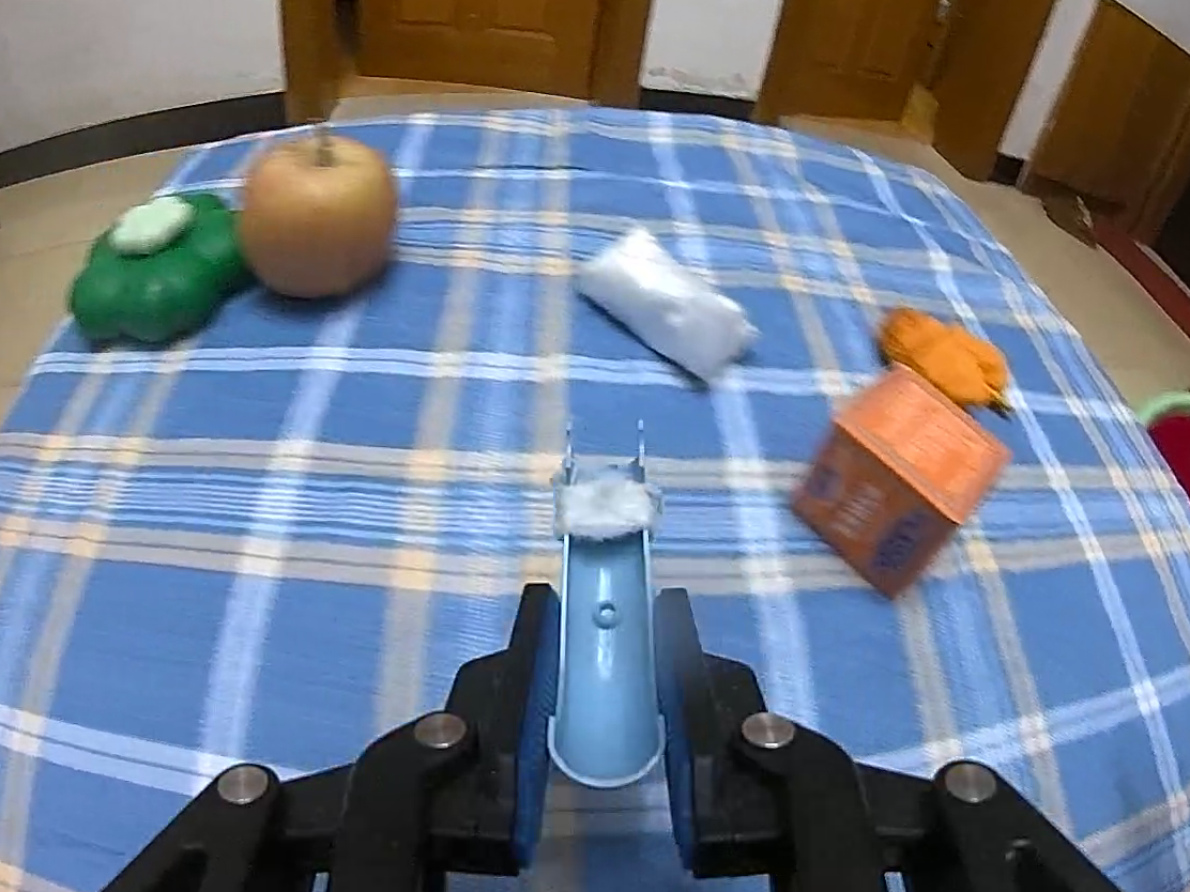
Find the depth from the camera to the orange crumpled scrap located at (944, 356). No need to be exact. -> Approx. 247 millimeters.
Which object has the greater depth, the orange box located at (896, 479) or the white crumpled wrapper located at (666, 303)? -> The white crumpled wrapper.
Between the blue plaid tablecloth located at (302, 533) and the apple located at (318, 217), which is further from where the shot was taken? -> The apple.
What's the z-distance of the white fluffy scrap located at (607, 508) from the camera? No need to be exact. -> Approx. 128 millimeters.
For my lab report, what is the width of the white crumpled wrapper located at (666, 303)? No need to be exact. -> Approx. 34 millimeters.
